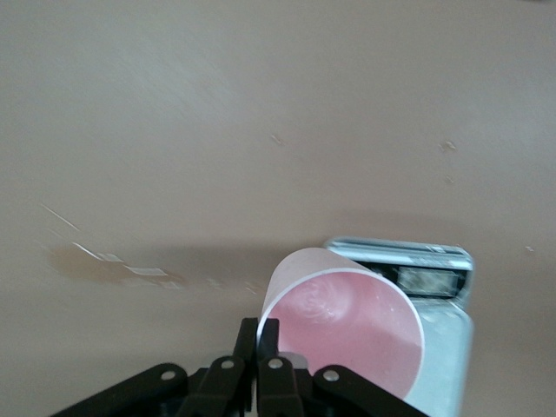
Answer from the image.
depth at the stain seen at (x=114, y=261) = 0.29 m
pixel (x=440, y=113) depth estimate = 0.31 m
pixel (x=67, y=367) observed depth = 0.30 m
farther item, pixel (x=168, y=23) vs pixel (x=386, y=235) = pixel (x=386, y=235)
pixel (x=52, y=261) depth value = 0.28 m
straight-line distance the stain seen at (x=114, y=261) to pixel (x=168, y=23) = 0.20 m
estimated depth of pixel (x=191, y=58) = 0.27 m
